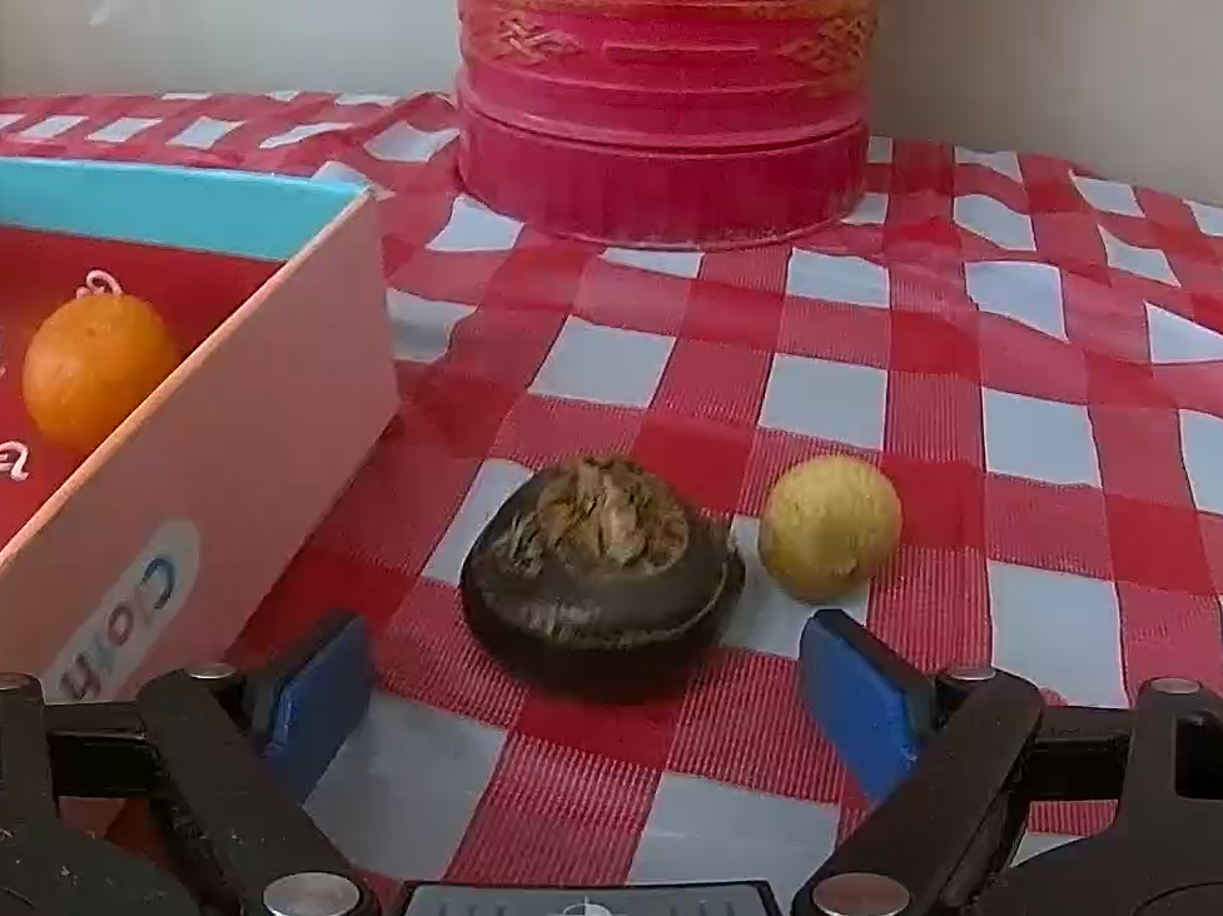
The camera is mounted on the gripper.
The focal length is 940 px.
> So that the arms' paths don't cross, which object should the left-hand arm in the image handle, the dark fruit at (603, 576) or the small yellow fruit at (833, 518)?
the dark fruit
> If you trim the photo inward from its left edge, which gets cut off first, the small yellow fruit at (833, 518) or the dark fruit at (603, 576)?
the dark fruit
